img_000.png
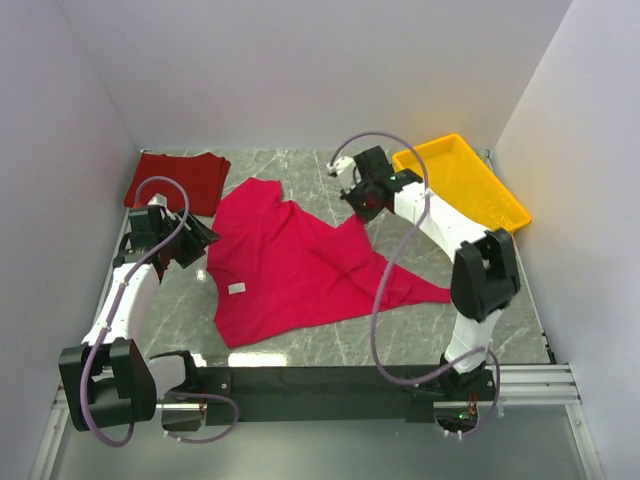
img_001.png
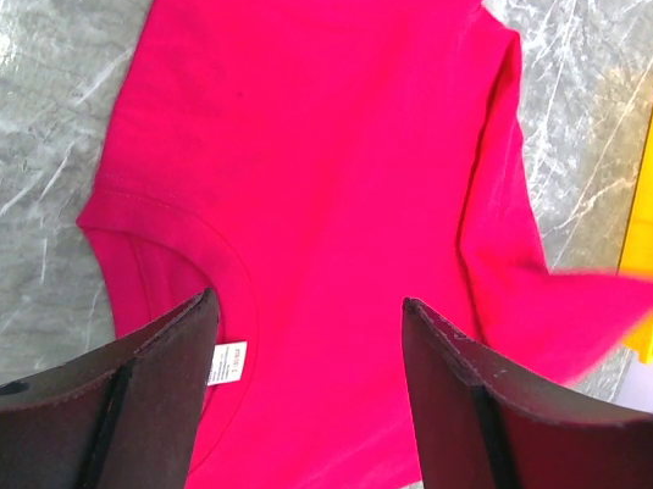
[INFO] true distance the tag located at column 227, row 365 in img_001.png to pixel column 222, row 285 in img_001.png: 4.8 centimetres
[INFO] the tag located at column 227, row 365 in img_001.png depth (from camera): 27.2 centimetres
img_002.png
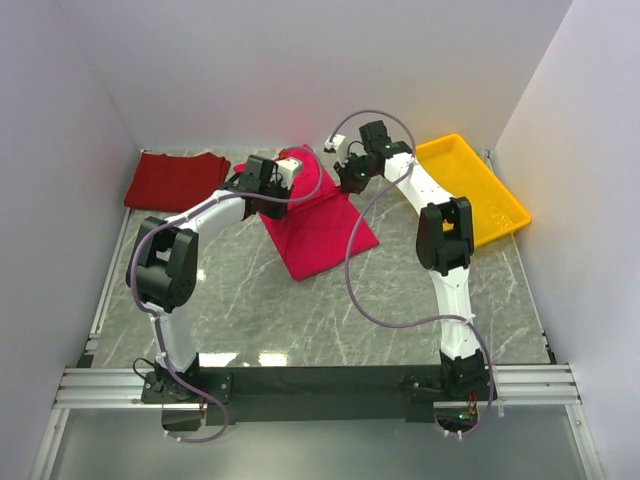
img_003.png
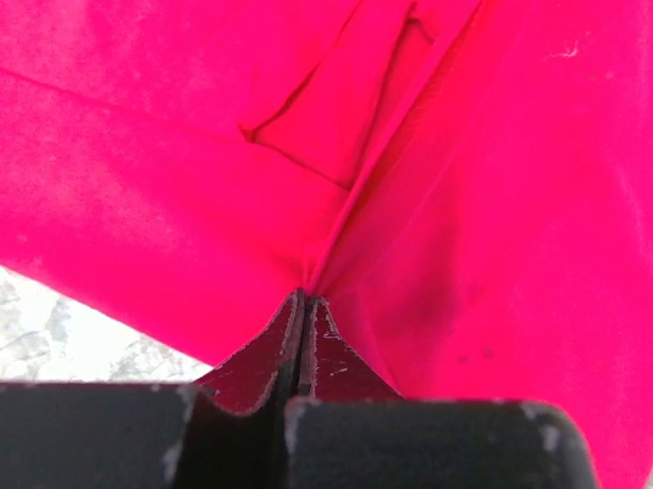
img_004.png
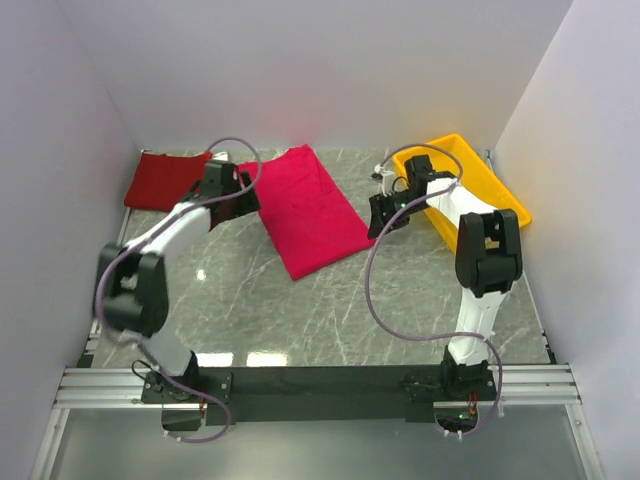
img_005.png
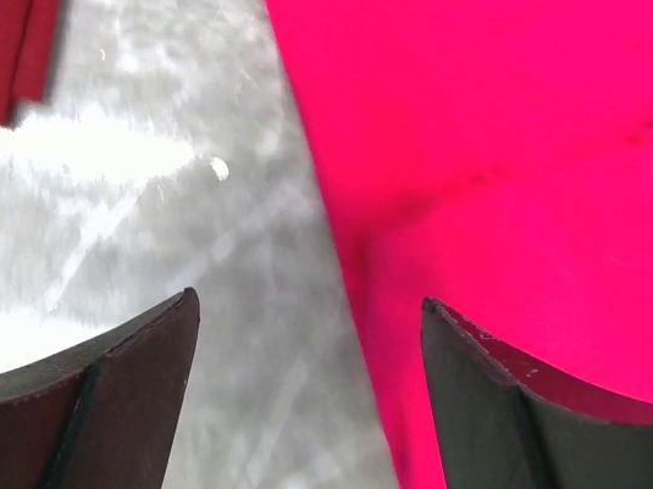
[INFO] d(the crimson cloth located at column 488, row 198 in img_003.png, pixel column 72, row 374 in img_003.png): 19.9 centimetres
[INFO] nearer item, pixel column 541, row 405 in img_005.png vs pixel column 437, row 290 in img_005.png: Pixel column 541, row 405 in img_005.png
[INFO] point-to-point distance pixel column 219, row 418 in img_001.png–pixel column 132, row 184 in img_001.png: 14.6 centimetres
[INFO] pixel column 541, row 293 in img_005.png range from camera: 28.6 centimetres
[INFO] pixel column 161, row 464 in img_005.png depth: 11.9 centimetres
